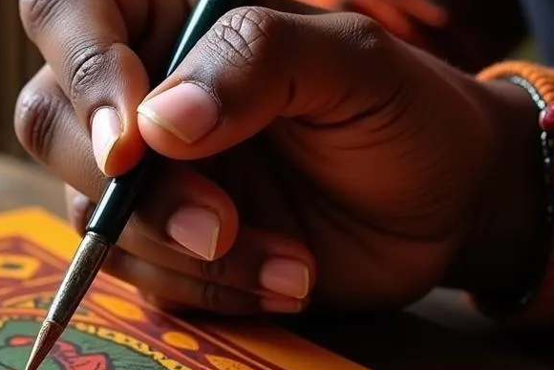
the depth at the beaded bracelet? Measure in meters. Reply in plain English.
Depth: 0.464 metres.
